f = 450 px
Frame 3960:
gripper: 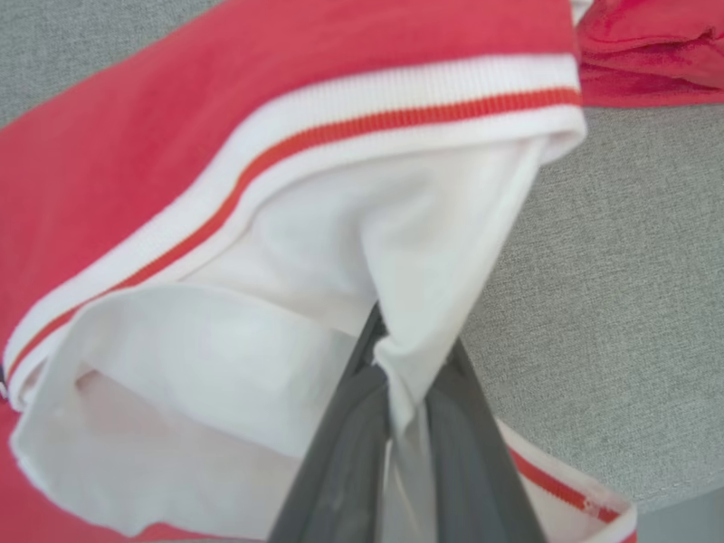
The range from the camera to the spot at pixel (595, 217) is 18 cm.
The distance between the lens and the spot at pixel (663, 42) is 15 cm.
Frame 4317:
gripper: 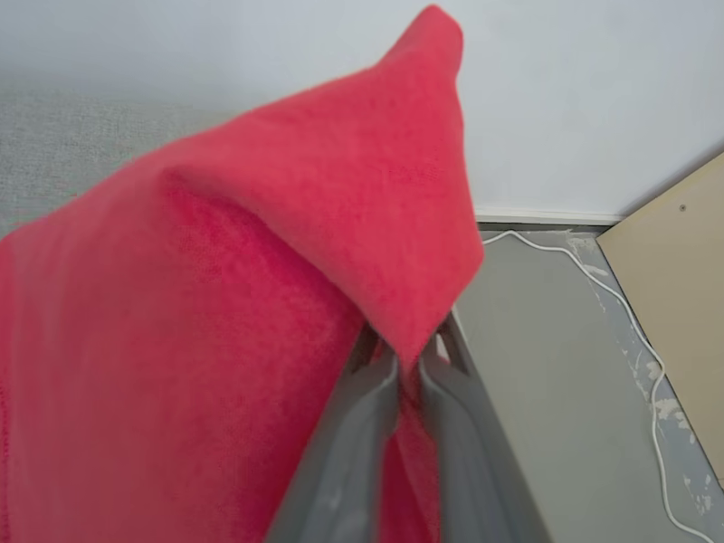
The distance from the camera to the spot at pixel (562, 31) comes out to 43 cm.
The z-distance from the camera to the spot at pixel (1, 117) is 26 cm.
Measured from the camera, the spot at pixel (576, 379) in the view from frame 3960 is 18 cm away.
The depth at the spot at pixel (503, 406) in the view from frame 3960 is 18 cm.
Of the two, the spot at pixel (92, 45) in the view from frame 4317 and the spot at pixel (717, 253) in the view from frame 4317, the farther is the spot at pixel (717, 253) in the view from frame 4317.
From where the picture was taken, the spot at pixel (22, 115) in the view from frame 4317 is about 27 cm away.
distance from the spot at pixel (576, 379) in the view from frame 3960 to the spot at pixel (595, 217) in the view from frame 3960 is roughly 7 cm
